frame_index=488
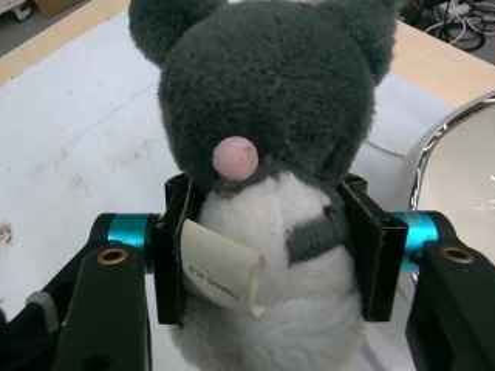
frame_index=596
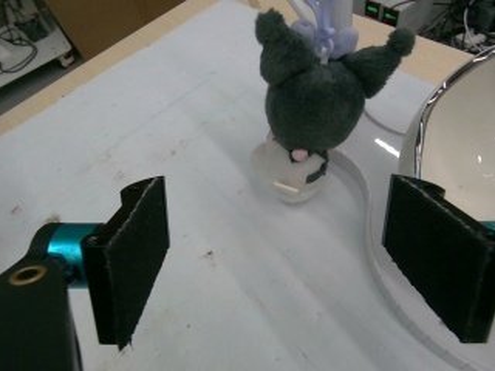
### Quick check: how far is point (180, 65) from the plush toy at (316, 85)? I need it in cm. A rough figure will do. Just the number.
25

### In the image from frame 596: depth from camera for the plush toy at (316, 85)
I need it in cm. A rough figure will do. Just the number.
19

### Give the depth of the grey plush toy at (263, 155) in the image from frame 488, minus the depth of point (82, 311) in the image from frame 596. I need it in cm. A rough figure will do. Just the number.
-17

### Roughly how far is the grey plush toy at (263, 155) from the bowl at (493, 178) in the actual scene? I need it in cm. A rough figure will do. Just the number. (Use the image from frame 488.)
17

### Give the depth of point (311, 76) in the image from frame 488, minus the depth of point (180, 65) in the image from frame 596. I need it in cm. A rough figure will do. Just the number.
-33

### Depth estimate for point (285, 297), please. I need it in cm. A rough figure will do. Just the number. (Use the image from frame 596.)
22

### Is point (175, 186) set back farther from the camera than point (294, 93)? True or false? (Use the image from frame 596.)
True

